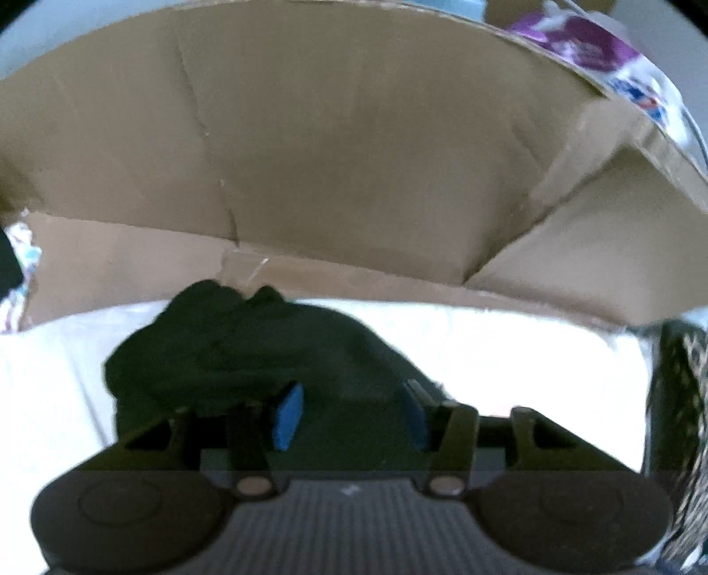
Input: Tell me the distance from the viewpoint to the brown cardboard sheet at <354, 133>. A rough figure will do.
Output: 171 mm
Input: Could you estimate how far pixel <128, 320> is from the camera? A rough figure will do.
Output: 235 mm
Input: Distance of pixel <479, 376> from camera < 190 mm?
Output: no
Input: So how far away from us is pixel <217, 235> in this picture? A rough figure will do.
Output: 297 mm
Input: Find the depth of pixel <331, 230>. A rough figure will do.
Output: 261 mm
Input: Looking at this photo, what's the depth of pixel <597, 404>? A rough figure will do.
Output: 242 mm
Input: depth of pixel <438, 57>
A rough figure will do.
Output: 115 mm
